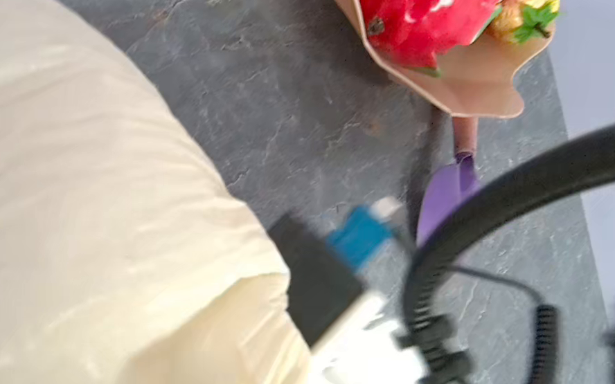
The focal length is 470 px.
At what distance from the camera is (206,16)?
30.9 centimetres

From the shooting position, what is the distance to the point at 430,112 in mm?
442

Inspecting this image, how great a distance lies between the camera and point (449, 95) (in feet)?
1.242

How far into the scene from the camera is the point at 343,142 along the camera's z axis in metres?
0.368

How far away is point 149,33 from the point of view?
28.2cm

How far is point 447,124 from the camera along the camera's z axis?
1.494ft

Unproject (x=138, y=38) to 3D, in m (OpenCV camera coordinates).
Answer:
(-0.100, -0.082, 0.277)

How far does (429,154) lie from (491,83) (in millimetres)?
67

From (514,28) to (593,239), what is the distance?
1.060ft

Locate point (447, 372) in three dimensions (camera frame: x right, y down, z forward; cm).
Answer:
(3.6, 4.5, 12.3)

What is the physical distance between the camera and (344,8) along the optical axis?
0.334 metres

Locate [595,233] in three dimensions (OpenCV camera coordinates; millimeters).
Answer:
(344, 54, 623)

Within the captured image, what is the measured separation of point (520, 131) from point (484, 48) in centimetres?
14.8

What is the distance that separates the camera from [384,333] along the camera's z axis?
0.395ft

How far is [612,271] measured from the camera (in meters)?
0.625
